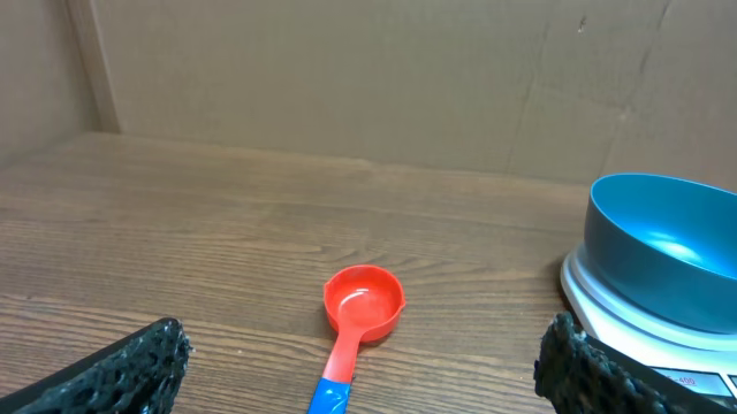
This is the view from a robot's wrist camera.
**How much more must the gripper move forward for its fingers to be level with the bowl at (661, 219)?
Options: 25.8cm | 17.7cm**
25.8cm

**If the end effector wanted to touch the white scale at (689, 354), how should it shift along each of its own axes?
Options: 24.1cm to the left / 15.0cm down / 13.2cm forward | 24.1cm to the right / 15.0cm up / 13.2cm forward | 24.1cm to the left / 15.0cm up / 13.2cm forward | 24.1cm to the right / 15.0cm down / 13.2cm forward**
24.1cm to the right / 15.0cm down / 13.2cm forward

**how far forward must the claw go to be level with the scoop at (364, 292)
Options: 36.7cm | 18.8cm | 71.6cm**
18.8cm

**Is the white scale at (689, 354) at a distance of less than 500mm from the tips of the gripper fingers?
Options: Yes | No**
Yes

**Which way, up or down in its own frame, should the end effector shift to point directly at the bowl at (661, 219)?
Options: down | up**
down

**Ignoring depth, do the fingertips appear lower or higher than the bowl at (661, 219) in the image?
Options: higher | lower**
lower

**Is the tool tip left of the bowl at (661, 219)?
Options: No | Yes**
Yes

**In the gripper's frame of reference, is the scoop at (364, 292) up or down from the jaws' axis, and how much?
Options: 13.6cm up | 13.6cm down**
13.6cm down

